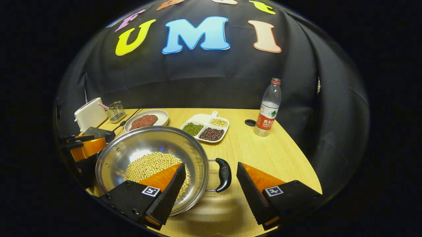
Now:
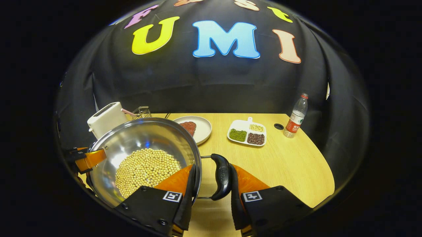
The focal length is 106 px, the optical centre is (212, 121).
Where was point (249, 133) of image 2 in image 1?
[206, 128]
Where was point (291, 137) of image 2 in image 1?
[263, 135]
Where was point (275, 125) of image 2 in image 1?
[246, 121]
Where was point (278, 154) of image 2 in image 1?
[237, 154]
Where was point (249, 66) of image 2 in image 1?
[219, 59]
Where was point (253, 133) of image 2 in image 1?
[212, 128]
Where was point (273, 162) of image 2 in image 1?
hidden
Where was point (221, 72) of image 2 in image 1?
[187, 66]
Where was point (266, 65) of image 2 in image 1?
[238, 56]
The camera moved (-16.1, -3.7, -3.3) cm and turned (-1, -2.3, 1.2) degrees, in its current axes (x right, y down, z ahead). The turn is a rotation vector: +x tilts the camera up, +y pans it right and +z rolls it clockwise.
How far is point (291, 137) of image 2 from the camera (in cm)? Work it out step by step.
Match in image 1: (263, 135)
Lens distortion: too large to triangulate
Depth ~ 38.7 cm
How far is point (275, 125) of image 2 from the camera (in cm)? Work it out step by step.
Match in image 1: (246, 121)
Lens distortion: too large to triangulate
Depth ~ 49.3 cm
